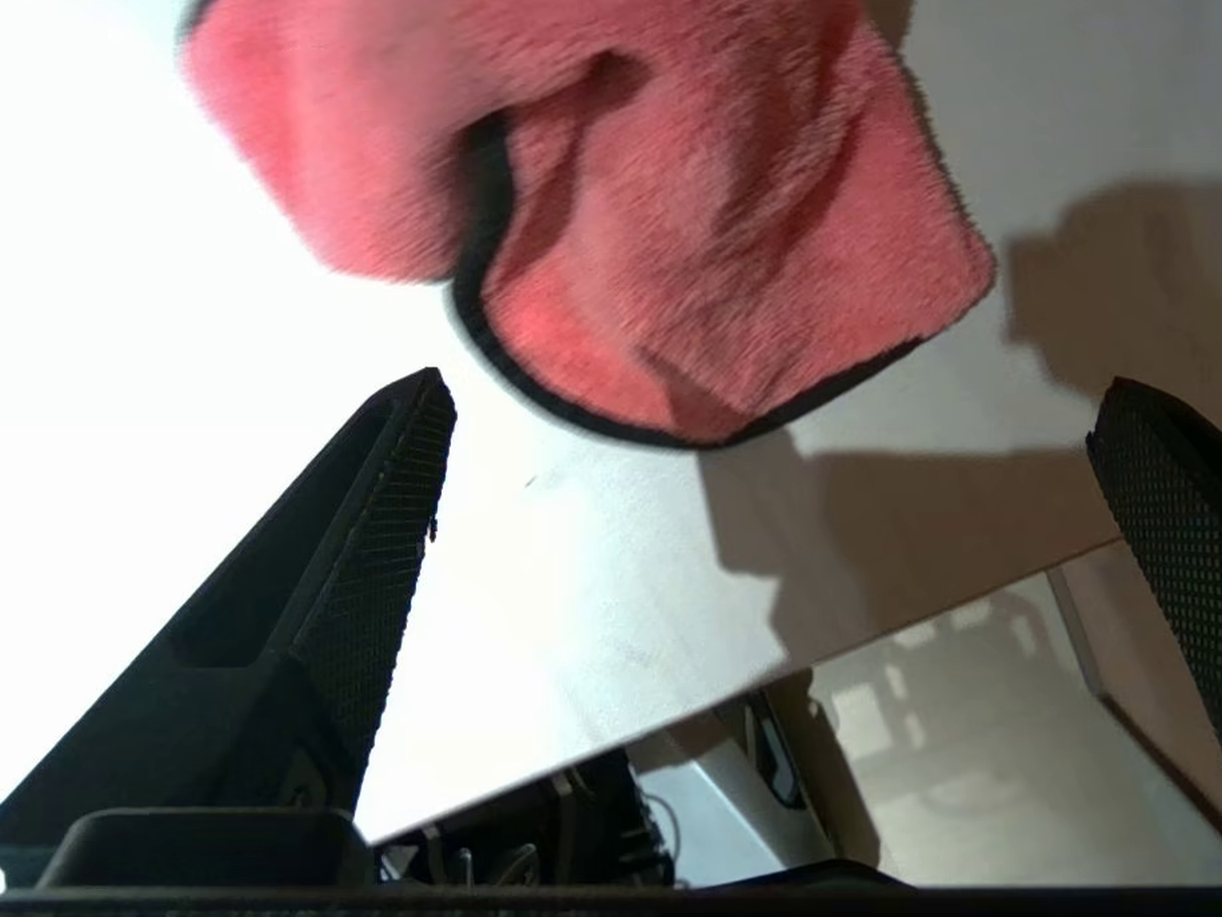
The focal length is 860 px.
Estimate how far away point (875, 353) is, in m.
0.218
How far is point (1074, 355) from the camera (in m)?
0.220
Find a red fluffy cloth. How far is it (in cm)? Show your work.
Position in the image: (737, 247)
Edge pixels: (279, 200), (954, 200)
Size in the image = 954 - 279 = 675 px
True size: about 16.8 cm
Distance = focal length * true size / size in the image = 860 * 16.8 / 675 = 21.4 cm
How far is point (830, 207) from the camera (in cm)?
20.1
